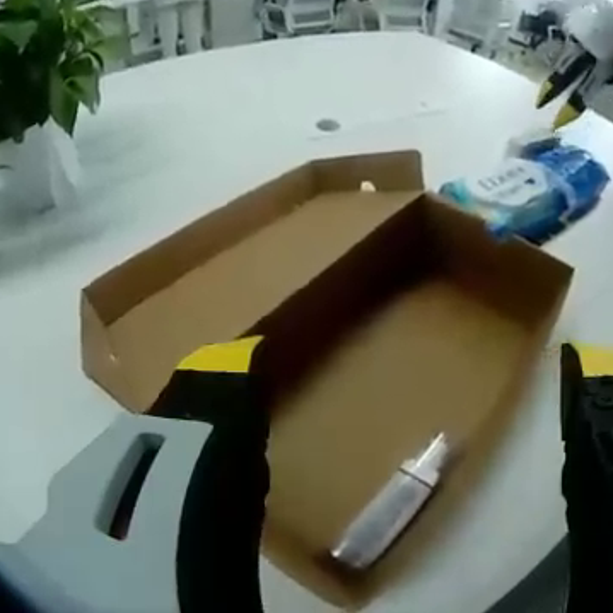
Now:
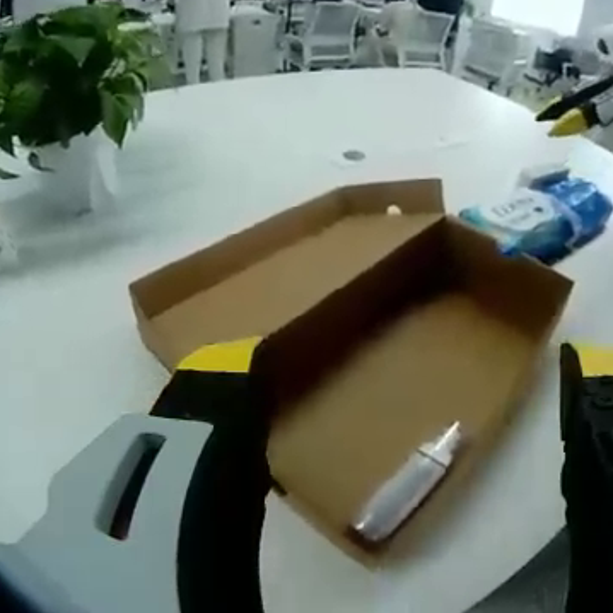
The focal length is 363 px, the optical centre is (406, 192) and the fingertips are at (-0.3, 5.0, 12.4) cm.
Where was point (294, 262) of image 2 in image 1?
[267, 246]
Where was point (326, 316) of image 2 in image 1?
[303, 309]
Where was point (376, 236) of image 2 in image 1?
[351, 216]
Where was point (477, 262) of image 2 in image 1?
[463, 244]
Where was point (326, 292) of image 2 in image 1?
[301, 282]
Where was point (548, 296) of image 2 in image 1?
[546, 284]
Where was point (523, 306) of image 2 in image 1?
[517, 295]
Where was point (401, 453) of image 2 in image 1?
[383, 467]
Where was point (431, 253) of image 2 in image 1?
[411, 234]
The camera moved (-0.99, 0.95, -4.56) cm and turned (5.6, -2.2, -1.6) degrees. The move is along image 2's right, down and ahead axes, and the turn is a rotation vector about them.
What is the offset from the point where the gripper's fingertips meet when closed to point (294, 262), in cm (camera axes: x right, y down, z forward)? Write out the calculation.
Same point in image 1: (267, 246)
Lens distortion: too large to triangulate
Depth ≈ 36.3 cm
Right of the camera ≈ -11.7 cm
Down from the camera ≈ 7.3 cm
Offset = (right, down, depth) − fingertips = (-11.7, 7.3, 36.3) − (-0.3, 5.0, 12.4) = (-11.4, 2.3, 23.9) cm
Between the fingers? no
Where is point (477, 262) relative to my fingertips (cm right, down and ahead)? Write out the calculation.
Same point in image 1: (463, 244)
Lens distortion: small
With the camera's turn undone = (463, 244) rotated by (-5.6, 2.2, 1.6) degrees = (477, 283)
Disparity in y = 283 − 262 = 21 px
Pixels from centre = 283 − 192 = 91 px
Depth = (focal length × move down − pixels from centre × move ahead) ÷ disparity = (363 × 0.95 − 91 × (-4.56)) ÷ 21 = (344.85 − (-414.96)) ÷ 21 = 759.81 ÷ 21 = 36.2 cm
Right of the camera ≈ 7.3 cm
Down from the camera ≈ 7.1 cm
Offset = (right, down, depth) − fingertips = (7.3, 7.1, 36.2) − (-0.3, 5.0, 12.4) = (7.6, 2.1, 23.8) cm
Between the fingers? no
